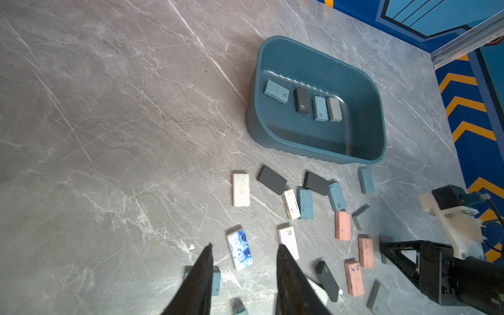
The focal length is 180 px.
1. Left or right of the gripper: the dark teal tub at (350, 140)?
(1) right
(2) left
(1)
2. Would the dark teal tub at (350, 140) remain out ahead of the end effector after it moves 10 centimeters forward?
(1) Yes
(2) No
(1)
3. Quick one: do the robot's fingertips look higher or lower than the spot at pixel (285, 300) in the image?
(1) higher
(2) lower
(1)
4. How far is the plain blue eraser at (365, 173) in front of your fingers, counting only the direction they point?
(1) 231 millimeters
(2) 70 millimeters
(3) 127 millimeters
(1)
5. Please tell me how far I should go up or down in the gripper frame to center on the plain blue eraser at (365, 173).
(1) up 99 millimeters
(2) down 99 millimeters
(2)
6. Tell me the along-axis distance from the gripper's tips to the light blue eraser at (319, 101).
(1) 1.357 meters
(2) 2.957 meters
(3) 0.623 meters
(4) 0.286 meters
(4)
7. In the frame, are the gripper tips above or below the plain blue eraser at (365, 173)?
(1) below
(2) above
(1)
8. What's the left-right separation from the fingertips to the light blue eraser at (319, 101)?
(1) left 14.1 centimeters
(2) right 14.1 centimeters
(2)
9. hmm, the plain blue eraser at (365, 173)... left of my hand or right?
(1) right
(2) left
(1)
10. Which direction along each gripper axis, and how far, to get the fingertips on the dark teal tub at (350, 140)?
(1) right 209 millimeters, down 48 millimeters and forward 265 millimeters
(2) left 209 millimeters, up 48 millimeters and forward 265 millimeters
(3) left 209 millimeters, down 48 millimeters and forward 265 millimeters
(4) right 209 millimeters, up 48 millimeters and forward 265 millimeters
(1)
